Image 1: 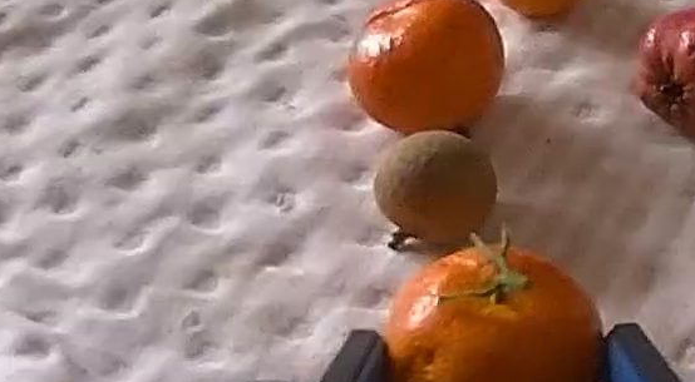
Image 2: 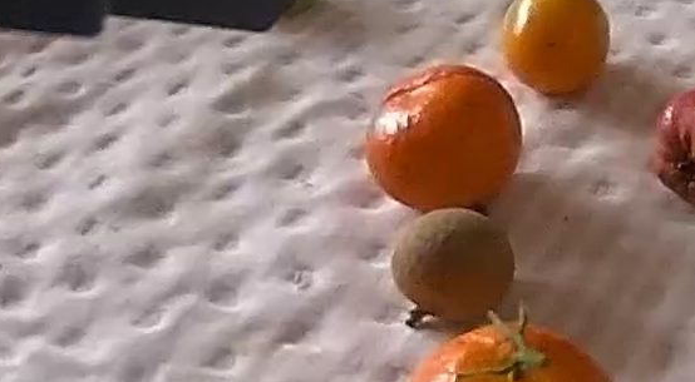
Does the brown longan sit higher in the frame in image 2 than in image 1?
No

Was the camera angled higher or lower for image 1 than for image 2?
Lower

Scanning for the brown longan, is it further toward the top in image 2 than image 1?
No

